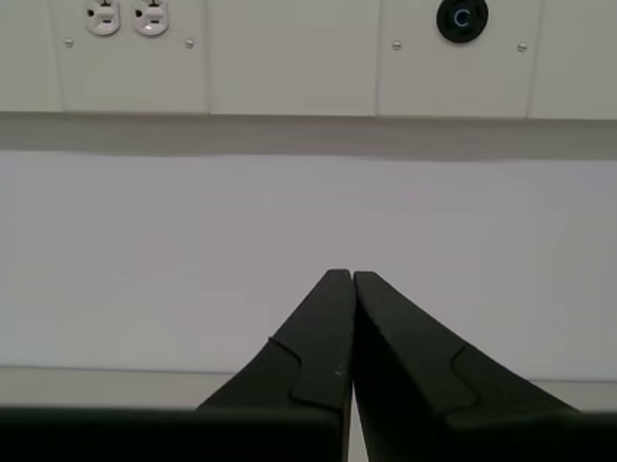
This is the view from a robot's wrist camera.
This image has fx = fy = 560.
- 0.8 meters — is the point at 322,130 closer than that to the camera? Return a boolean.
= true
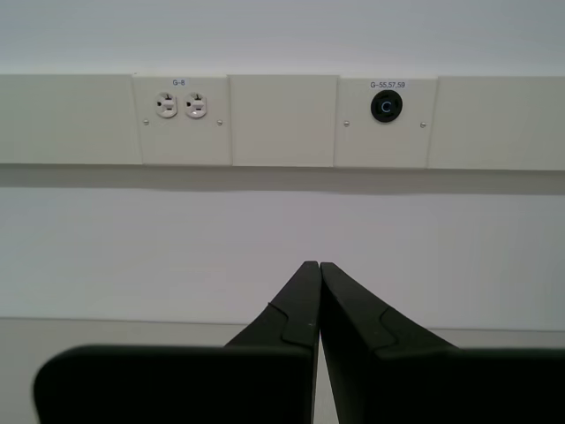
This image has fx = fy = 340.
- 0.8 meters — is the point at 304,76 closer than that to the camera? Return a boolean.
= true
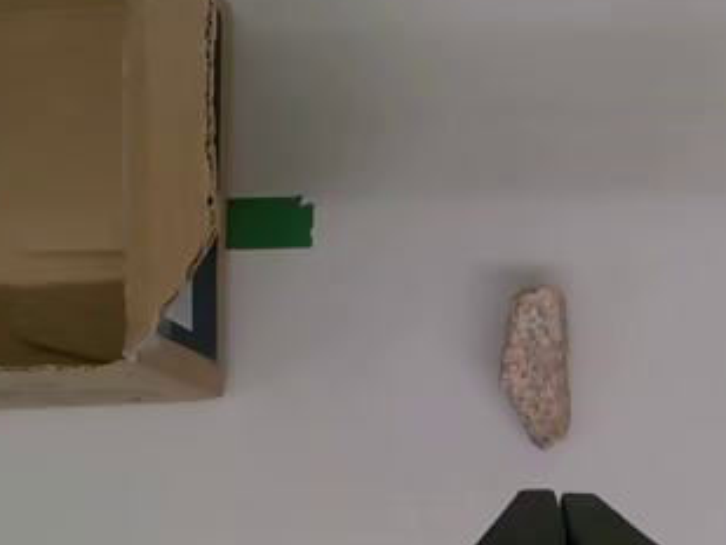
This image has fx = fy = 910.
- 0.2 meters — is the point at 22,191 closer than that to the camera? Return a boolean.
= false
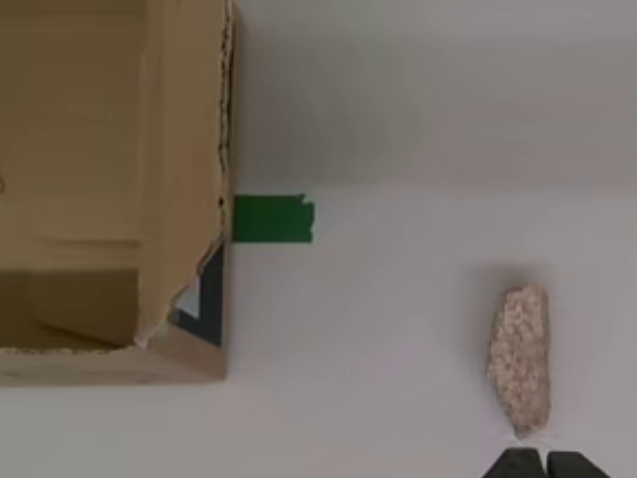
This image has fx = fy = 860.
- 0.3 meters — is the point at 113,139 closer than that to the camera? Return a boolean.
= false
